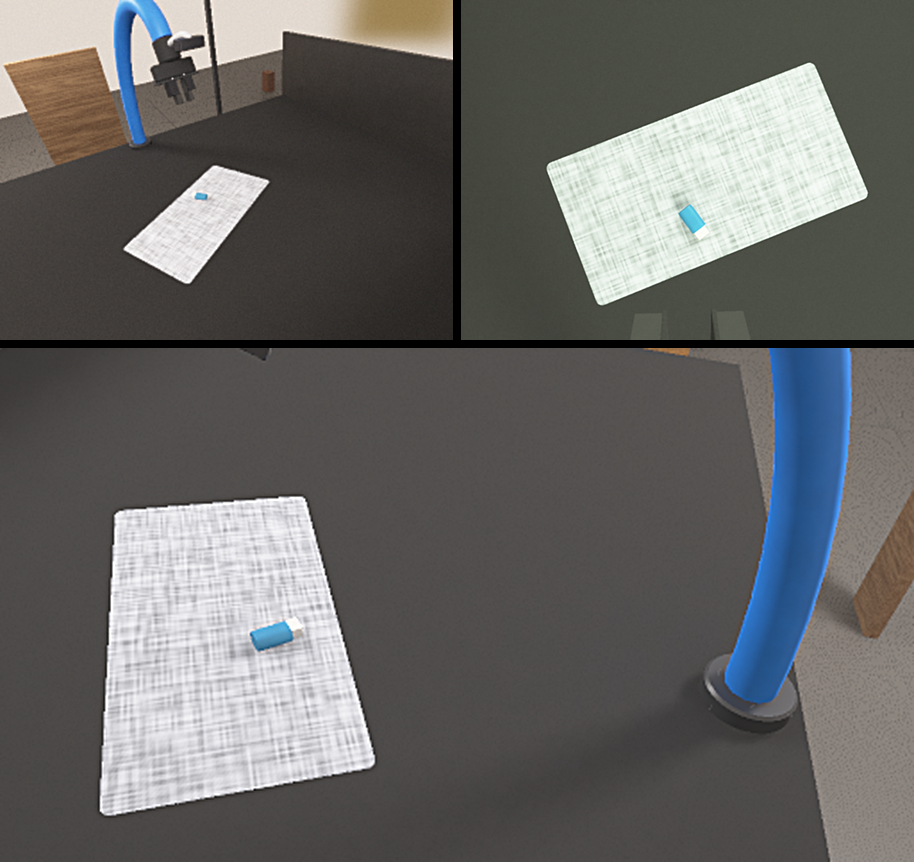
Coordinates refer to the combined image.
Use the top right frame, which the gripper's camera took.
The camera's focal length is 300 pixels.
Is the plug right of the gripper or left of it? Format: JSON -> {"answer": "right"}
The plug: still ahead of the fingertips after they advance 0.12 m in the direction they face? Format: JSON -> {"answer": true}
